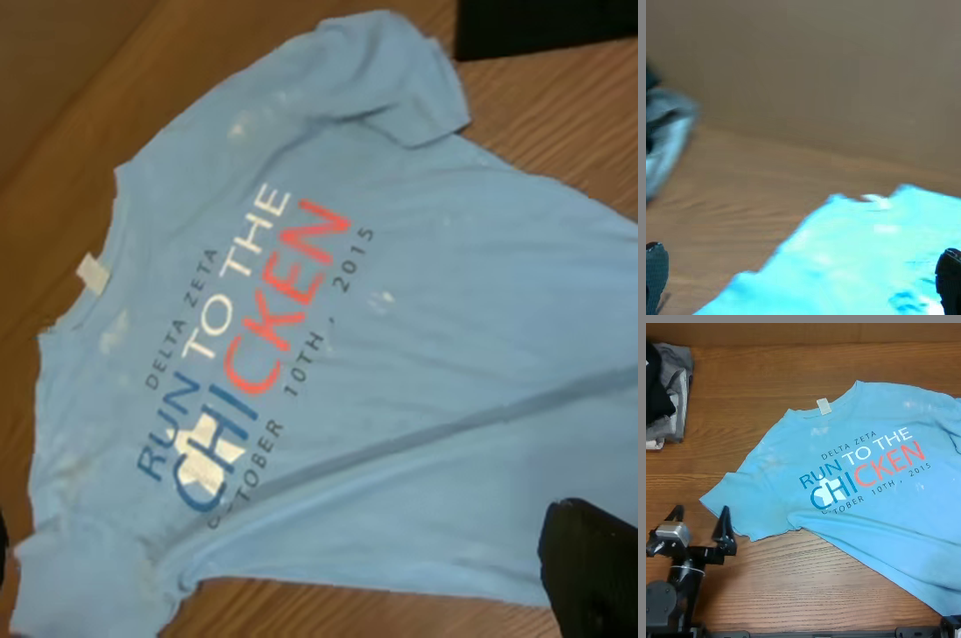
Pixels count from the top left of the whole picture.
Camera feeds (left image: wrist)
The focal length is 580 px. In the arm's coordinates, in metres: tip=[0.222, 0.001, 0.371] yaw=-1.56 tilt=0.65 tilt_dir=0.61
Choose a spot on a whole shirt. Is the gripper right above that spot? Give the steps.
Whole shirt: at (383, 337)
Where the gripper would land: (469, 408)
Offset right in the image ≈ -0.067 m
Offset up in the image ≈ 0.056 m
Image right, in the arm's axes = (cos(yaw), sin(yaw)) = (cos(-1.56), sin(-1.56)) = (0.011, -1.000)
Image up, in the arm's axes = (-sin(yaw), cos(yaw)) = (1.000, 0.011)
Move = offset right × image right + offset up × image up = -0.067 × (0.011, -1.000) + 0.056 × (1.000, 0.011) = (0.055, 0.068) m
Goal = tip + move = (0.222, 0.001) + (0.055, 0.068) = (0.277, 0.069) m
Length of the move = √(0.055² + 0.068²) = 0.087 m
Lined up (within 0.02 m)? 0.087 ≥ 0.02, so no
